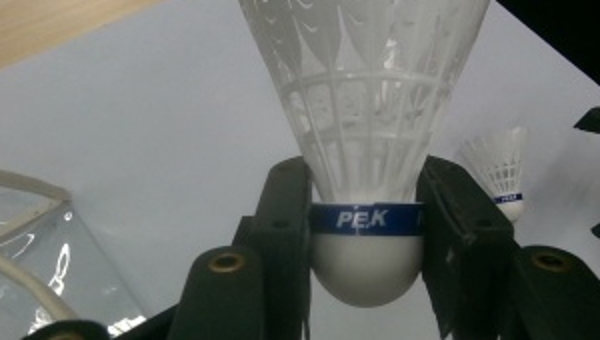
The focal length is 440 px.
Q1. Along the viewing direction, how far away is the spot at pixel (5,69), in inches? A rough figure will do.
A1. approx. 15 in

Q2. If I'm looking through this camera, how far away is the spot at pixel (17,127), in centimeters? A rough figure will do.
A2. approx. 35 cm

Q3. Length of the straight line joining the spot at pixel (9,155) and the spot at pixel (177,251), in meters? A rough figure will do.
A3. approx. 0.15 m

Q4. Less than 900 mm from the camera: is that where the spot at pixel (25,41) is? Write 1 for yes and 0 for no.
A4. 1

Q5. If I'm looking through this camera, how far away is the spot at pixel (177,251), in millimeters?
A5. approx. 334 mm

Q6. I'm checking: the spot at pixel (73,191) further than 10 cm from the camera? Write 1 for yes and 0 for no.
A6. 1

